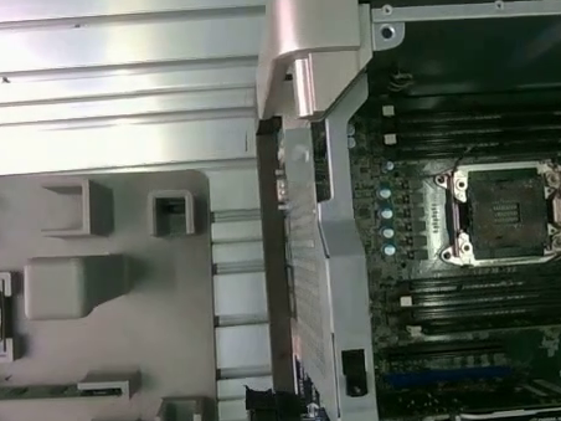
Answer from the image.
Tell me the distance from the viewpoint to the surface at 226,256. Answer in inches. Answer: I'd say 14.7 in.
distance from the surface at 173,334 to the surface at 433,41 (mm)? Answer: Estimated: 259 mm.
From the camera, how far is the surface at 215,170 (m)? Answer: 0.377 m.
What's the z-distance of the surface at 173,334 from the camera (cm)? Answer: Roughly 36.0 cm.
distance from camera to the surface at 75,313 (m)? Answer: Approximately 0.220 m.
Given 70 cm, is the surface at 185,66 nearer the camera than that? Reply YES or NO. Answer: YES
